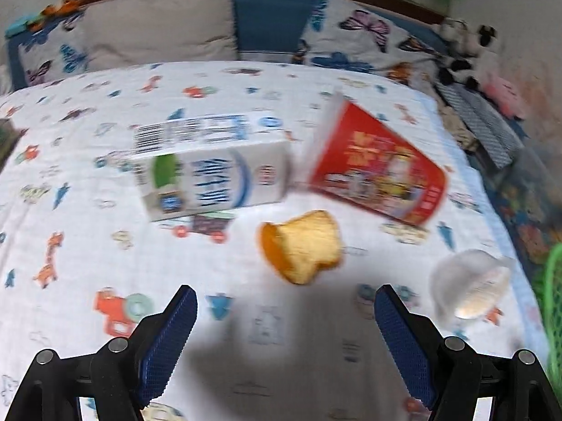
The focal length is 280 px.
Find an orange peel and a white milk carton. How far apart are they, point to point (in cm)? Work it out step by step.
Orange peel: at (300, 247), depth: about 18.5 cm
White milk carton: at (212, 175), depth: about 18.6 cm
Offset in the image plane: about 7.8 cm
Depth offset = 18.6 - 18.5 = 0.1 cm
Straight-line distance = sqrt(offset in the image plane^2 + depth offset^2) = sqrt(7.8^2 + 0.1^2) = 7.8 cm
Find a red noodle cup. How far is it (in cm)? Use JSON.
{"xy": [375, 175], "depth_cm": 19.1}
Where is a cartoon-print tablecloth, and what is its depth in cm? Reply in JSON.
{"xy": [57, 234], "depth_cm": 18.1}
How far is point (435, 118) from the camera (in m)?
0.376
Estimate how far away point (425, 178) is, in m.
0.193
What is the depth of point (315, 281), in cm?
19.0
